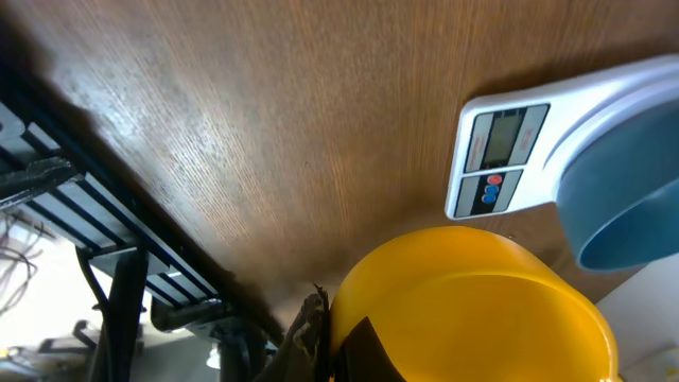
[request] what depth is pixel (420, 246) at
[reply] 8.6 cm
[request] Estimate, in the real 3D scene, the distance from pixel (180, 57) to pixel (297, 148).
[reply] 10.0 cm
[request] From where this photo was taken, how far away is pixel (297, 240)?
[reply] 36.4 cm
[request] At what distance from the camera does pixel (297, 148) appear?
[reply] 26.4 cm
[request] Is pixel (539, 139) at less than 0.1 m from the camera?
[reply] No
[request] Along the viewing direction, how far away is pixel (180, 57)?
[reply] 19.4 cm
